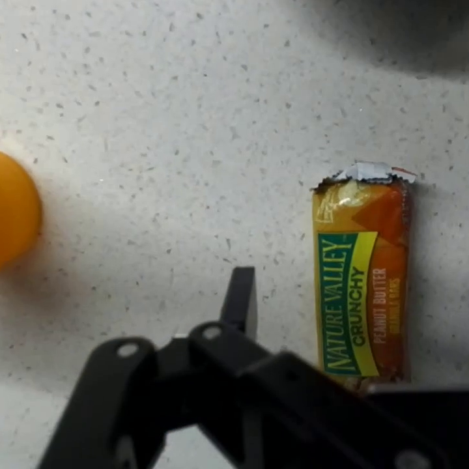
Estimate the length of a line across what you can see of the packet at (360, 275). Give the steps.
Physical span: about 3.9 cm
Edge pixels: (314, 274), (407, 277)
Span in pixels = sqrt((407 - 314)^2 + (277 - 274)^2) = 93 px
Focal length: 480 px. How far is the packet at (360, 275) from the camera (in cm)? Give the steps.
Distance from the camera = focal length * physical span / span in pixels = 480 * 3.9 / 93 = 20.1 cm
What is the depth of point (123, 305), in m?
0.24
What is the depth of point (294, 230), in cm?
22.3
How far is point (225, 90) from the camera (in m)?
0.21
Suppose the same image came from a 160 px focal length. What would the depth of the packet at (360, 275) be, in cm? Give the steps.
Distance from the camera = focal length * physical span / span in pixels = 160 * 3.9 / 93 = 6.7 cm
